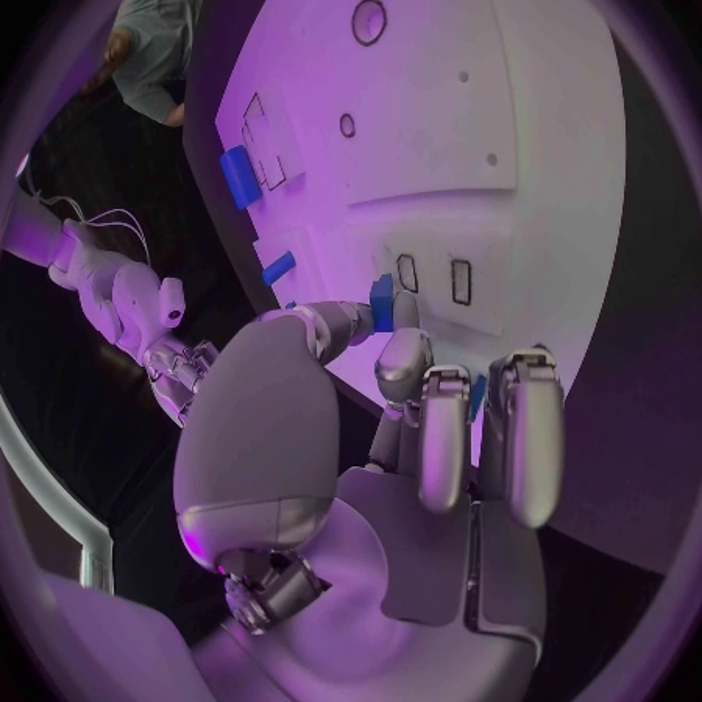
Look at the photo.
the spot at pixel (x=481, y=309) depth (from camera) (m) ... 0.11
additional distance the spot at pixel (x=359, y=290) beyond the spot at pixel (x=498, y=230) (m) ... 0.11
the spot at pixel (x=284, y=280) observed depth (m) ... 0.29
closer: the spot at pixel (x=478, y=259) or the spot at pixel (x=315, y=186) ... spot at pixel (x=478, y=259)
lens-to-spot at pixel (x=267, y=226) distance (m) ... 0.26
